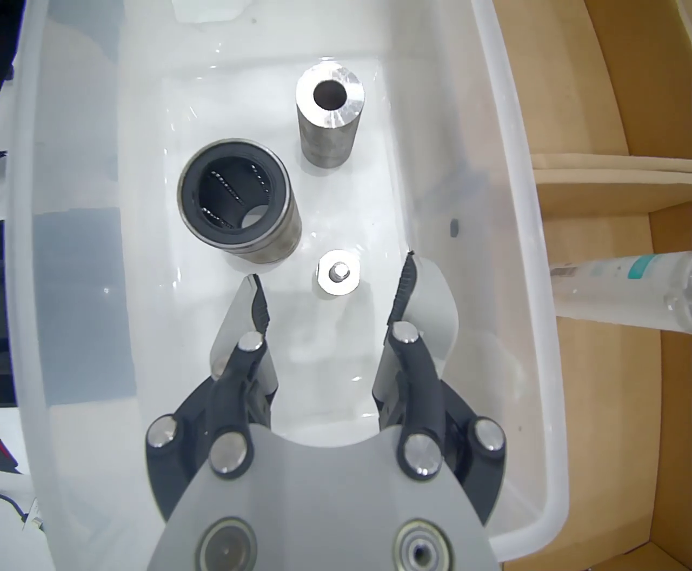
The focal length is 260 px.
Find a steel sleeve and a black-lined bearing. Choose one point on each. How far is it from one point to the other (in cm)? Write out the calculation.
Steel sleeve: pixel (331, 117), depth ≈ 13.9 cm
Black-lined bearing: pixel (238, 212), depth ≈ 17.3 cm
Gap in the image plane ≈ 7.7 cm
Depth gap = 17.3 - 13.9 = 3.4 cm
Total distance = sqrt(gap in the image plane^2 + depth gap^2) = sqrt(7.7^2 + 3.4^2) = 8.4 cm
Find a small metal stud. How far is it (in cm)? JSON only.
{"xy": [338, 280], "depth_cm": 14.0}
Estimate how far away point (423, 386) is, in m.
0.071
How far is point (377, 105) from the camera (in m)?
0.193
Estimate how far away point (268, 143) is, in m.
0.187
